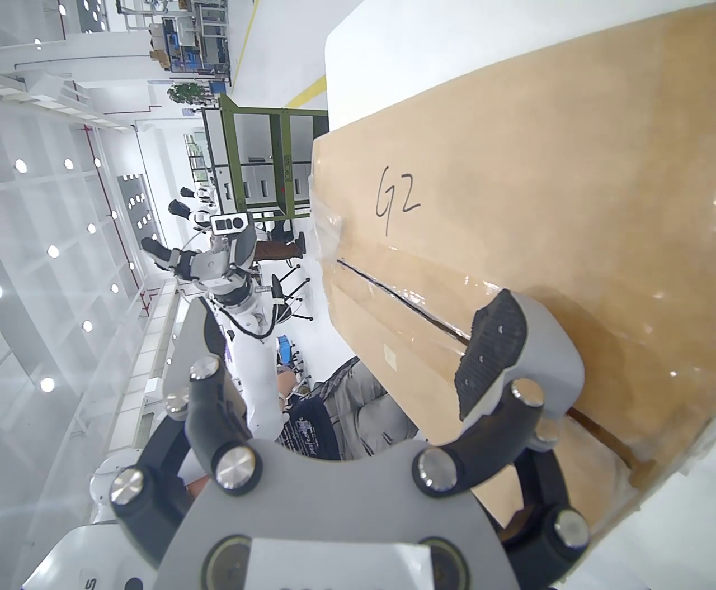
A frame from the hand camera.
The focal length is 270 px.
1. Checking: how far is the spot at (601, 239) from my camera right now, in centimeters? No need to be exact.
about 8 centimeters
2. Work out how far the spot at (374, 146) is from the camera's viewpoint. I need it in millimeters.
about 182 millimeters
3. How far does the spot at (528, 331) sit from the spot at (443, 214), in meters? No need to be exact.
about 0.08 meters
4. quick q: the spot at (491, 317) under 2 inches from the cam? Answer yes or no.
no
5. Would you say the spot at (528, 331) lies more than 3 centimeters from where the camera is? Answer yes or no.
yes
